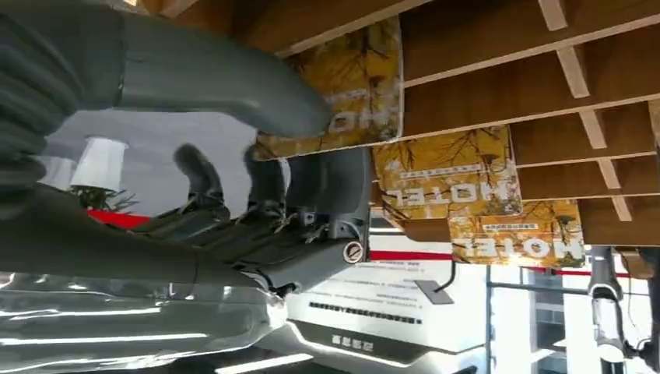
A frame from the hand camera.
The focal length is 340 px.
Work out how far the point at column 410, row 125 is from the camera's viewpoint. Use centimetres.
13.8
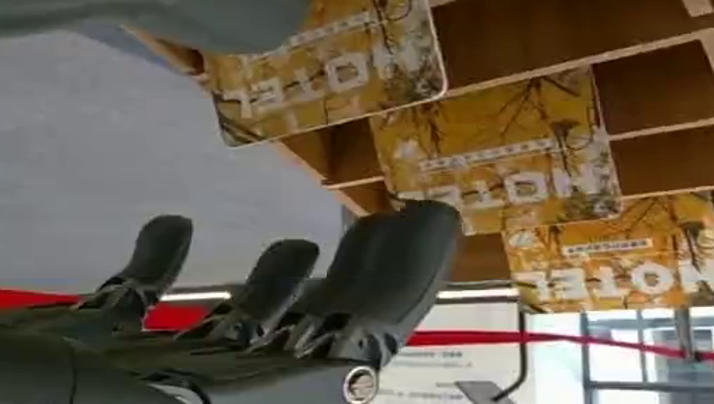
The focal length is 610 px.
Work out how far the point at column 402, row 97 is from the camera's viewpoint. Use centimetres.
13.6
